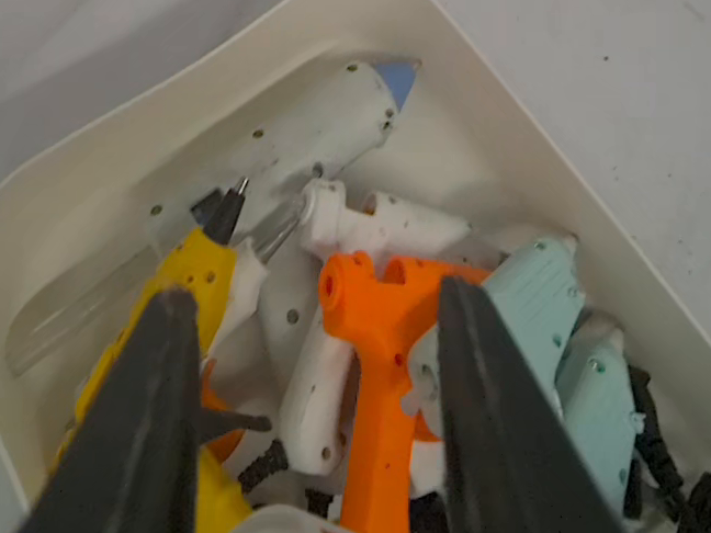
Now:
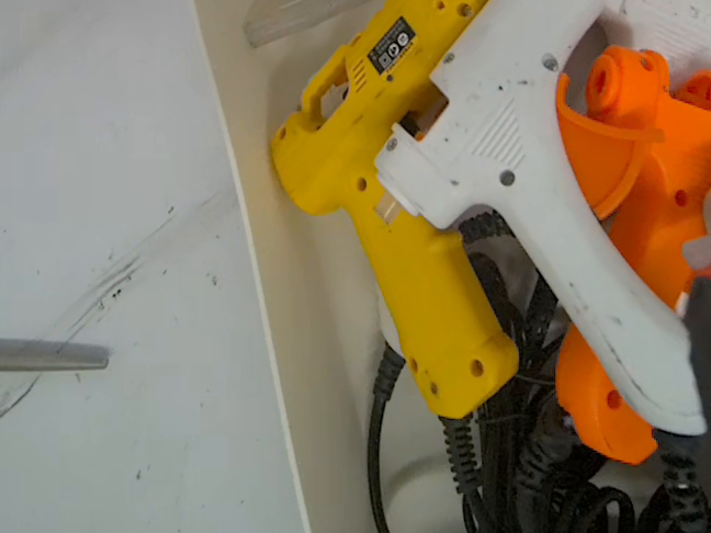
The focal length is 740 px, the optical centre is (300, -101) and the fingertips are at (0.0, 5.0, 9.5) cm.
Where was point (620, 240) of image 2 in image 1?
[365, 417]
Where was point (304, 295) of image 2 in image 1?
out of view
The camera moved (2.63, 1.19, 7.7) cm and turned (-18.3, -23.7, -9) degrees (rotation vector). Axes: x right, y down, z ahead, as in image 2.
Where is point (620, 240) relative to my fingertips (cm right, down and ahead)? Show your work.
Match in image 1: (365, 417)
Lens distortion: small, but non-square pixels can throw off triangulation
Depth ≈ 22.2 cm
Right of the camera ≈ 9.6 cm
Down from the camera ≈ 9.6 cm
From the fingertips = (right, down, depth) - fingertips = (9.6, 9.6, 22.2) - (0.0, 5.0, 9.5) = (9.6, 4.6, 12.7) cm
Would closing now pinch that exact spot? no
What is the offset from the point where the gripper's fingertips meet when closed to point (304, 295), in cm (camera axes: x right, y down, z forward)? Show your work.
Match in image 1: out of view, so can't triangulate
Depth ≈ 27.0 cm
Right of the camera ≈ 0.1 cm
Down from the camera ≈ 13.6 cm
From the fingertips = (right, down, depth) - fingertips = (0.1, 13.6, 27.0) - (0.0, 5.0, 9.5) = (0.1, 8.6, 17.5) cm
Would closing now pinch that exact spot? no
